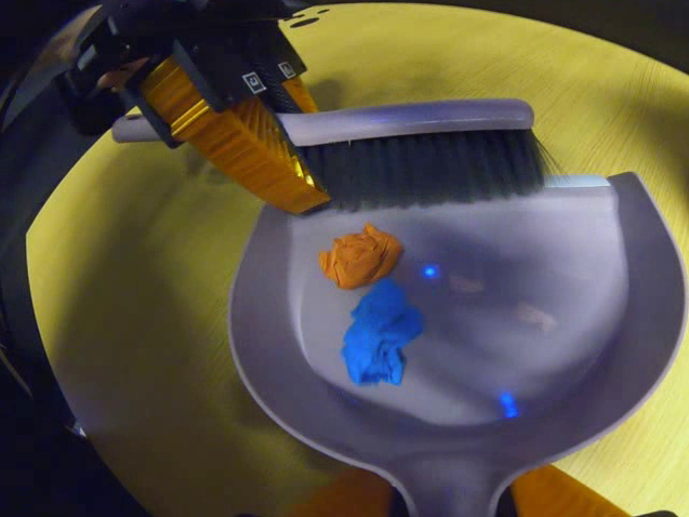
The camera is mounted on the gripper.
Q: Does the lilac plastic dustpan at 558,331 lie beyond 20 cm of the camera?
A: no
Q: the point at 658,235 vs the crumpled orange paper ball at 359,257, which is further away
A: the crumpled orange paper ball at 359,257
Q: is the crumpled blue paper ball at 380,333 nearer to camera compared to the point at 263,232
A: yes
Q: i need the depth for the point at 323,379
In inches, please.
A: about 6.4 in
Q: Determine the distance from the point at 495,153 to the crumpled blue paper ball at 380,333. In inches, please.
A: about 4.7 in
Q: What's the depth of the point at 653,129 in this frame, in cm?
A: about 17.7 cm
